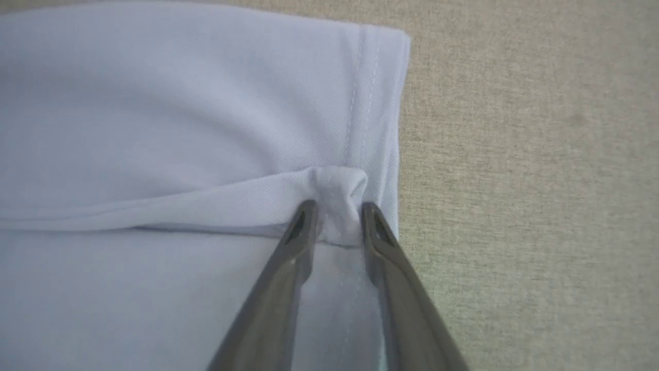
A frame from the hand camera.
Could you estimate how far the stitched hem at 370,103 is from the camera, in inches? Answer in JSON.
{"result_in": 4.1}

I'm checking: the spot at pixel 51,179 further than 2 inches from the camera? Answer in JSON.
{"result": true}

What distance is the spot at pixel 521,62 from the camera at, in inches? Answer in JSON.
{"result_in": 4.7}

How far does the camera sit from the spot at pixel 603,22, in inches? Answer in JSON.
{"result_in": 5.1}

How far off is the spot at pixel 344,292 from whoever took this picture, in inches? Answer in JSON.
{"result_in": 3.8}

